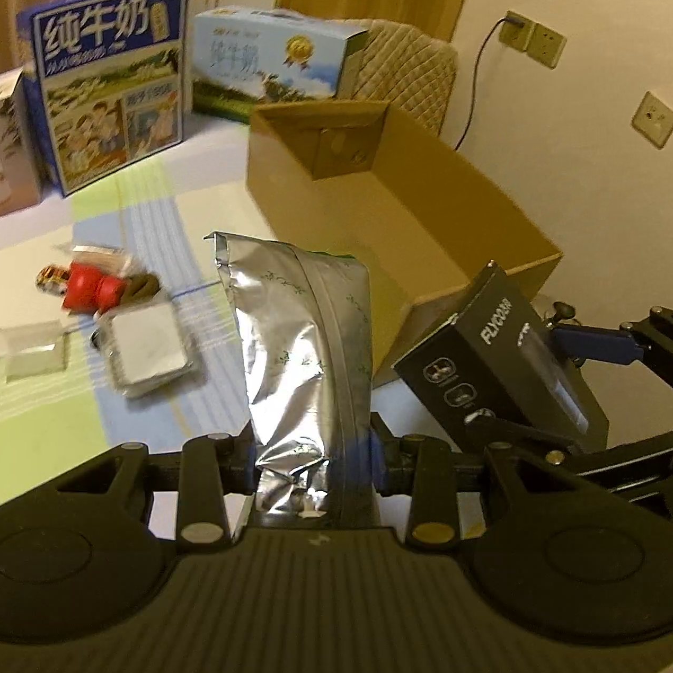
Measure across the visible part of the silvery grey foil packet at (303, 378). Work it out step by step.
Actual size: about 4.2 cm
Edge pixels: (246, 380), (371, 376)
Apparent size = sqrt((371 - 246)^2 + (380 - 376)^2) = 125 px
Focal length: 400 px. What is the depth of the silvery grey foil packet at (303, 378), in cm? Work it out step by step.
Distance from the camera = focal length * actual size / apparent size = 400 * 4.2 / 125 = 13.4 cm
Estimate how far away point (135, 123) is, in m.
0.482
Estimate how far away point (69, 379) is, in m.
0.324
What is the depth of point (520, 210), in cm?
37.8
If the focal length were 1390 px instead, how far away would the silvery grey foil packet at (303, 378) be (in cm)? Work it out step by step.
Distance from the camera = focal length * actual size / apparent size = 1390 * 4.2 / 125 = 46.7 cm
